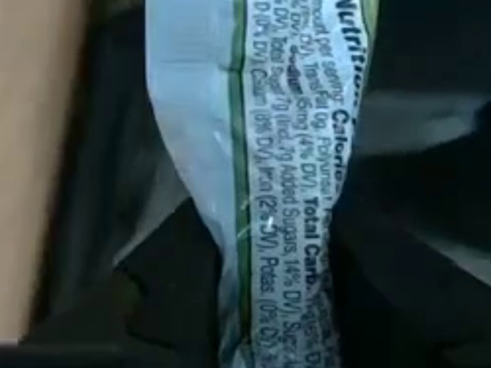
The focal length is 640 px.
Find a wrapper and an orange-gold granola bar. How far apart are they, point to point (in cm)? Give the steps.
Wrapper: pixel (264, 302), depth ≈ 8.1 cm
Orange-gold granola bar: pixel (277, 36), depth ≈ 8.2 cm
Gap across the image ≈ 3.4 cm
Depth gap = 8.2 - 8.1 = 0.1 cm
Distance = √(gap across the image² + depth gap²) = √(3.4² + 0.1²) = 3.4 cm
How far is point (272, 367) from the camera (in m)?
0.08
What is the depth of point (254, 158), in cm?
8.2
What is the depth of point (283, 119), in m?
0.08
